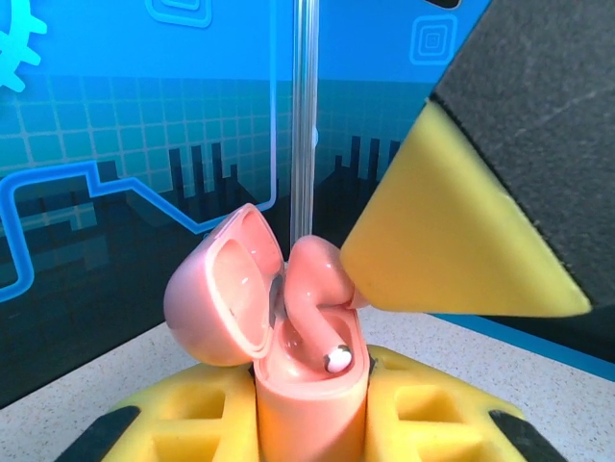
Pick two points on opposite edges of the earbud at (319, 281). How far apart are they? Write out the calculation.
Actual span ≈ 2.6 cm
Edges: (319, 238), (319, 356)
Span in pixels = 356 - 238 = 118 px
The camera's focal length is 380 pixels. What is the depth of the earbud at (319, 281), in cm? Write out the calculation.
Depth = focal length * actual span / span in pixels = 380 * 2.6 / 118 = 8.4 cm
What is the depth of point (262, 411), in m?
0.070
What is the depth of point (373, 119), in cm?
73.3
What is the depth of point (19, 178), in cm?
44.3
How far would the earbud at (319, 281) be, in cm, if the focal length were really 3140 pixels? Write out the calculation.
Depth = focal length * actual span / span in pixels = 3140 * 2.6 / 118 = 69.2 cm
